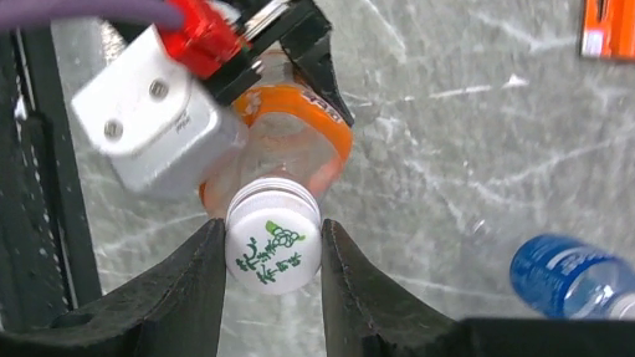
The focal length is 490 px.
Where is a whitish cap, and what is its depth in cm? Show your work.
Pixel: (272, 251)
Edges: (274, 177), (274, 294)
Apparent size = 294 - 177 = 117 px
Physical size ≈ 3.6 cm
Depth = focal length · physical size / apparent size = 490 · 3.6 / 117 = 15.1 cm
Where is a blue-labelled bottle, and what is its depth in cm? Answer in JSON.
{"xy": [573, 276], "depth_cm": 32.2}
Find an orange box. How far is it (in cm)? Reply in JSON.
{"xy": [633, 4], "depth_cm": 44.2}
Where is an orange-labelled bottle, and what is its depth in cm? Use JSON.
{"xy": [300, 131], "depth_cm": 18.7}
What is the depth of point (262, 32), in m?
0.20
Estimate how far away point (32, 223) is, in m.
0.44
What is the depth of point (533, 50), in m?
0.46
